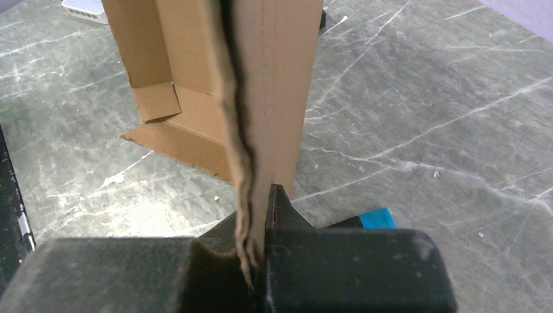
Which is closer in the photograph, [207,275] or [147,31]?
[207,275]

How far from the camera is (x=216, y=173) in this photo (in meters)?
0.36

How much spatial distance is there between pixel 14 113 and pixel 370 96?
1.852 feet

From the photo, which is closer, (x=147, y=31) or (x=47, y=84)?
(x=147, y=31)

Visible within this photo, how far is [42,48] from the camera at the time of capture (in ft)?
1.68

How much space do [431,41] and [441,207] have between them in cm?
24.2

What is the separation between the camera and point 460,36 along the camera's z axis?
40.1cm

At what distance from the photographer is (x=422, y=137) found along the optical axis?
13.78 inches

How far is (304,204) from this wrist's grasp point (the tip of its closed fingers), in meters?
0.20

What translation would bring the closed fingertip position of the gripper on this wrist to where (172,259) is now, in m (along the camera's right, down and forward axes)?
(-0.007, -0.007, -0.117)

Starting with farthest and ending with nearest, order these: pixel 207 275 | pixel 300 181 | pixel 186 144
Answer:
pixel 186 144, pixel 300 181, pixel 207 275

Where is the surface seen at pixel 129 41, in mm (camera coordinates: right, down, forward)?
(-190, -142, 350)

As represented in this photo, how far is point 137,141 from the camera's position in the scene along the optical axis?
39.7 centimetres

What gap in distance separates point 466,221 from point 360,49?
26.6 centimetres

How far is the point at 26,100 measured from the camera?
46.7 cm

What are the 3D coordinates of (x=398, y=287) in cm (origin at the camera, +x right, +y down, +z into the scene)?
(1.2, 1.4, 3.0)

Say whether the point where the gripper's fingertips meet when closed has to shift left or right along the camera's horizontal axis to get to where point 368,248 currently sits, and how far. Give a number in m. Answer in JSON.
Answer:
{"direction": "right", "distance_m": 0.016}

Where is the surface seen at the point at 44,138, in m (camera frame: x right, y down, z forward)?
(-0.364, -0.026, 0.429)

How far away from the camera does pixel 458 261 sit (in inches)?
11.49

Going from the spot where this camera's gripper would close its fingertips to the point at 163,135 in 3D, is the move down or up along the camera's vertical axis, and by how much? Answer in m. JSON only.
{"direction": "up", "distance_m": 0.046}

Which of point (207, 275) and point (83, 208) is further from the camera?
point (83, 208)

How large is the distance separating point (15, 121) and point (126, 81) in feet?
0.62

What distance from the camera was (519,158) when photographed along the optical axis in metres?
0.32

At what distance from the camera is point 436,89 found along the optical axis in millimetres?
374

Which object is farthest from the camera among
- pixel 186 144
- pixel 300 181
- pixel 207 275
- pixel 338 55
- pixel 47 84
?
pixel 47 84

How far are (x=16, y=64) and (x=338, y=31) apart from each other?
1.872 ft

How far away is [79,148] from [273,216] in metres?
0.43
